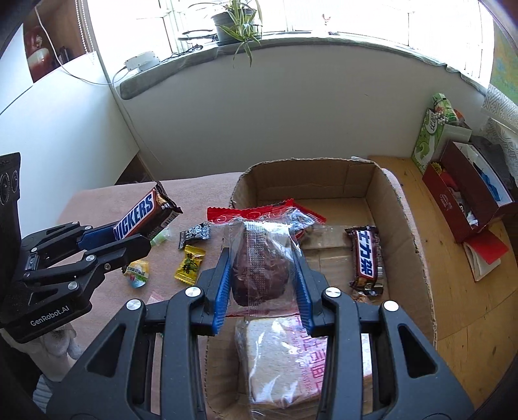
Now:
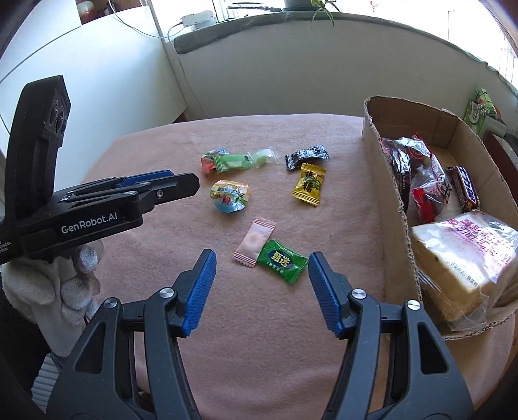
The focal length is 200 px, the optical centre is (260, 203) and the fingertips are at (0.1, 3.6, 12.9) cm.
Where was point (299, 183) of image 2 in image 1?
[181, 265]
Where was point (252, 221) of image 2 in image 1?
[150, 295]
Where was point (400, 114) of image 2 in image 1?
[295, 174]
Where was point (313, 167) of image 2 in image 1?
[194, 249]
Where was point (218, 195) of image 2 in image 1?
[127, 273]
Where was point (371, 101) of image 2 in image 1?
[254, 170]
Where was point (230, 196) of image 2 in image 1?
[134, 275]
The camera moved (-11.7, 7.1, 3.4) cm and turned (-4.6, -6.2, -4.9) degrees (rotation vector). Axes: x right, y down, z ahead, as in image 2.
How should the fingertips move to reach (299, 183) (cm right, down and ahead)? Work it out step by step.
Same point in image 1: (181, 265)
Lens distortion: too large to triangulate
Depth by eye ≈ 20.4 cm
Right of the camera = (x − centre x) × depth ÷ focal length = (299 − 260) × 20.4 ÷ 200 = 4.0 cm
Down from the camera = (y − centre y) × depth ÷ focal length = (183 − 203) × 20.4 ÷ 200 = -2.0 cm
From the fingertips = (right, down, depth) − fingertips = (4.0, -2.0, 20.4) − (0.1, 3.6, 12.9) = (3.9, -5.6, 7.5) cm
Is that point where the fingertips would close? no
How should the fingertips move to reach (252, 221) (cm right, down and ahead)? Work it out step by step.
Same point in image 1: (150, 295)
Lens distortion: too large to triangulate
Depth by eye ≈ 19.6 cm
Right of the camera = (x − centre x) × depth ÷ focal length = (252 − 260) × 19.6 ÷ 200 = -0.8 cm
Down from the camera = (y − centre y) × depth ÷ focal length = (221 − 203) × 19.6 ÷ 200 = 1.8 cm
From the fingertips = (right, down, depth) − fingertips = (-0.8, 1.8, 19.6) − (0.1, 3.6, 12.9) = (-0.9, -1.8, 6.7) cm
Is that point where the fingertips would close? no
